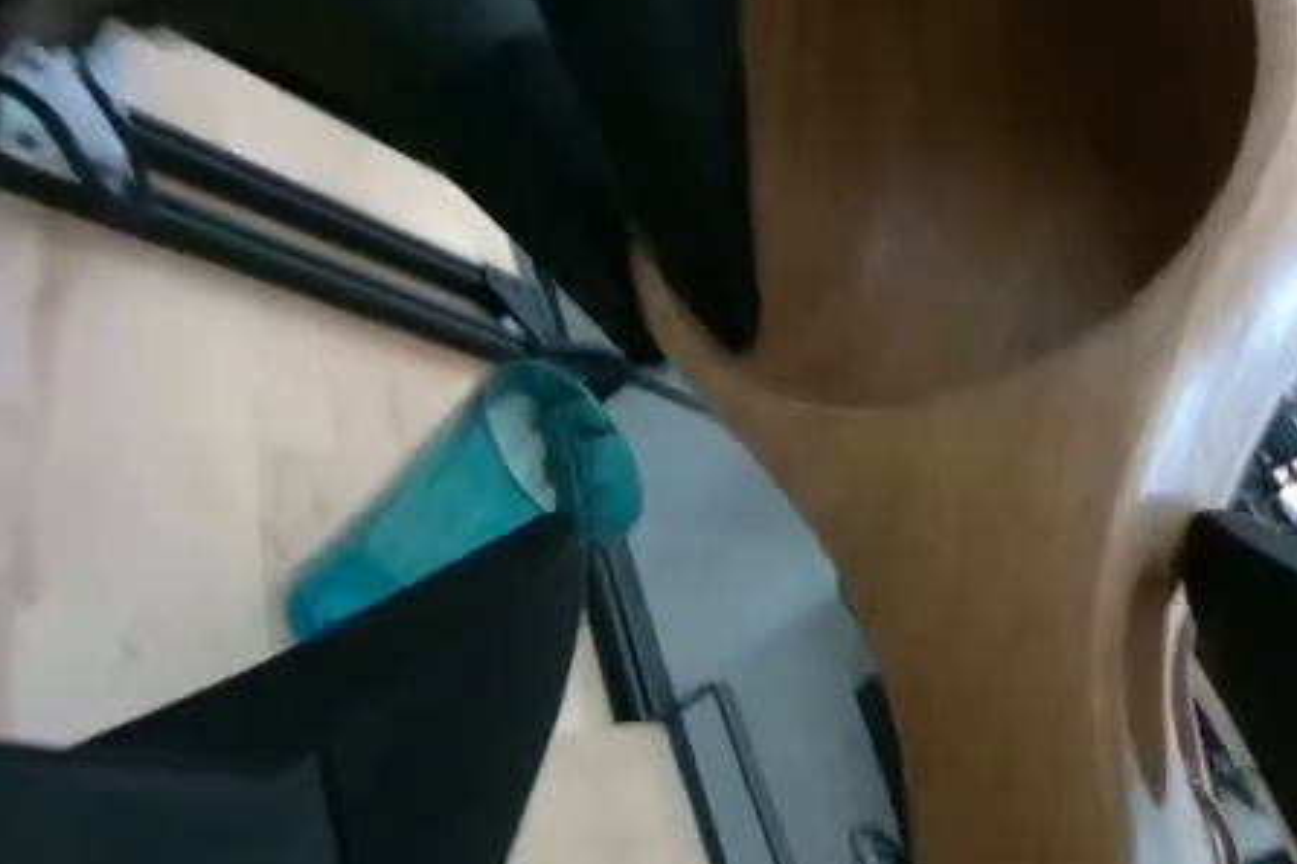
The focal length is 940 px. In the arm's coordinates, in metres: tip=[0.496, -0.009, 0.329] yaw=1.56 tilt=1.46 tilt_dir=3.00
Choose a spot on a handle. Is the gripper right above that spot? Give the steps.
Handle: at (1080, 676)
Where the gripper would land: (882, 549)
Offset right in the image ≈ 0.011 m
Offset up in the image ≈ -0.020 m
Image right, in the arm's axes = (cos(yaw), sin(yaw)) = (cos(1.56), sin(1.56)) = (0.011, 1.000)
Image up, in the arm's axes = (-sin(yaw), cos(yaw)) = (-1.000, 0.011)
Move = offset right * image right + offset up * image up = 0.011 * (0.011, 1.000) + (-0.020) * (-1.000, 0.011) = (0.020, 0.011) m
Target = tip + move = (0.496, -0.009) + (0.020, 0.011) = (0.516, 0.002) m
Length of the move = sqrt(0.020^2 + 0.011^2) = 0.023 m
Lined up (within 0.02 m)? 0.023 >= 0.02, so no
